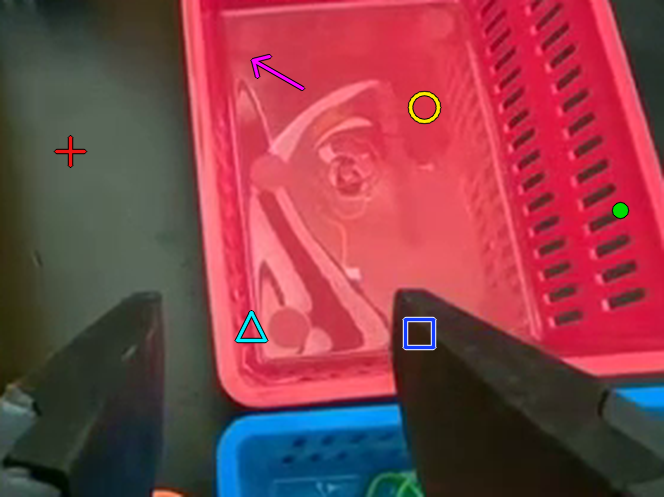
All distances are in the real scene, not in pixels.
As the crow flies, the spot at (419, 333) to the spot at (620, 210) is 5.4 in.
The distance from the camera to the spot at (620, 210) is 8.5 in.
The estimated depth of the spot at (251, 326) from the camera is 9.0 in.
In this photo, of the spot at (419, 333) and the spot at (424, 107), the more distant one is the spot at (424, 107).
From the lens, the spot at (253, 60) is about 10.1 in away.
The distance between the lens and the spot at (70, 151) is 9.5 in.
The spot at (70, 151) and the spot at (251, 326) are 3.3 in apart.
